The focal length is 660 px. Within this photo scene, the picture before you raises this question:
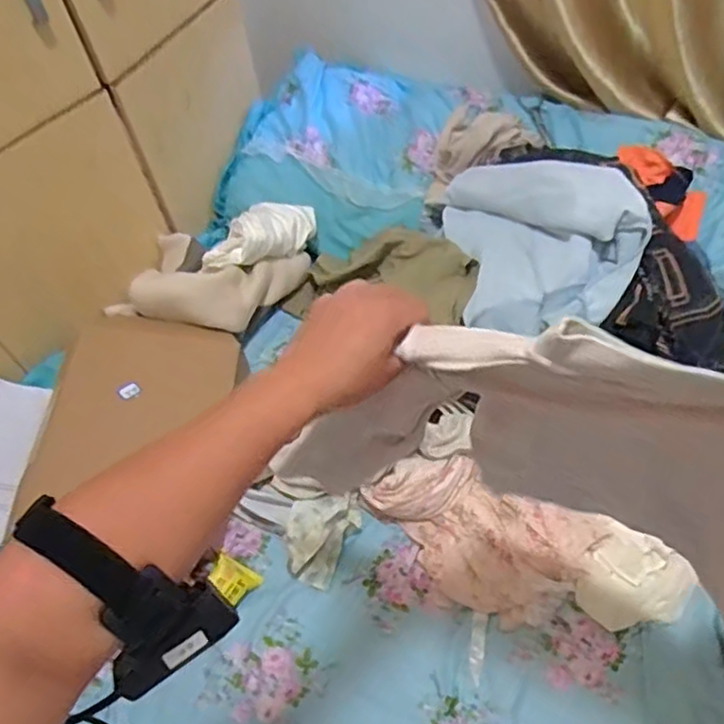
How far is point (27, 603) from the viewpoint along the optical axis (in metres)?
0.299

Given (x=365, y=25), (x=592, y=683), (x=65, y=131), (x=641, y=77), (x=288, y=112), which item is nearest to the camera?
(x=592, y=683)

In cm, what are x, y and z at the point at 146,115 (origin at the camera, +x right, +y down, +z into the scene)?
(-34.7, -39.8, 111.2)

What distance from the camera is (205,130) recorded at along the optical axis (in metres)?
1.211

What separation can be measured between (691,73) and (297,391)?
113.4 centimetres

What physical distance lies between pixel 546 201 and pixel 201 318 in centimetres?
58.6

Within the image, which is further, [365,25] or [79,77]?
[365,25]

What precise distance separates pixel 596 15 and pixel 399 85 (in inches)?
15.93

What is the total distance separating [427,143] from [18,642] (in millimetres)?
1122

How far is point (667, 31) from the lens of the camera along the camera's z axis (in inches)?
45.12

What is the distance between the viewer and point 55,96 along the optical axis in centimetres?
106.3

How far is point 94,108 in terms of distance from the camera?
1.057 meters

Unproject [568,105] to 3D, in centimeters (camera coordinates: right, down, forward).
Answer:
(41.0, -50.5, 130.6)

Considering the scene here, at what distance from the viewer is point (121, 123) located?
1097mm

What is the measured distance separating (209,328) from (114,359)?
158 mm

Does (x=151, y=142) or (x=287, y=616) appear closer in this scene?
(x=287, y=616)

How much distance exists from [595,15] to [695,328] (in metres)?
0.631

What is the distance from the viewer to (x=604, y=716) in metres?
0.783

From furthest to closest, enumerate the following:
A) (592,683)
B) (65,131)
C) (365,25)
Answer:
(365,25) → (65,131) → (592,683)

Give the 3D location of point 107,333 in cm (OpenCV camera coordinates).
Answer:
(-40.5, -4.4, 108.2)

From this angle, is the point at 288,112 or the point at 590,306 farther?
the point at 288,112

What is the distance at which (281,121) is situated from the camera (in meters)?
1.364

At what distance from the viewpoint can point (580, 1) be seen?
115.6 centimetres
